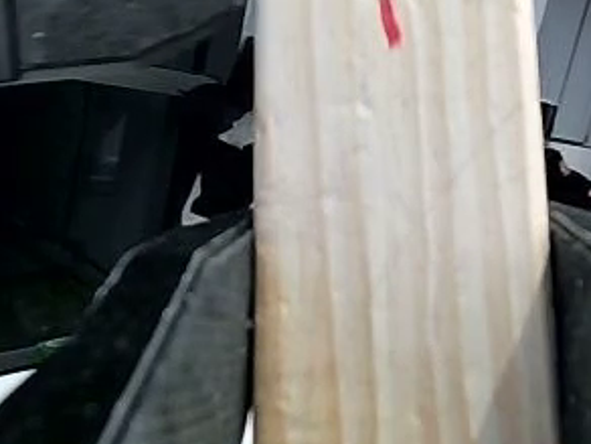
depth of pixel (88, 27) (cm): 15.9
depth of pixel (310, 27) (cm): 8.7
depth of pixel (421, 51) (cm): 8.5
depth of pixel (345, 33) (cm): 8.6
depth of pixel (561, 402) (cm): 7.8
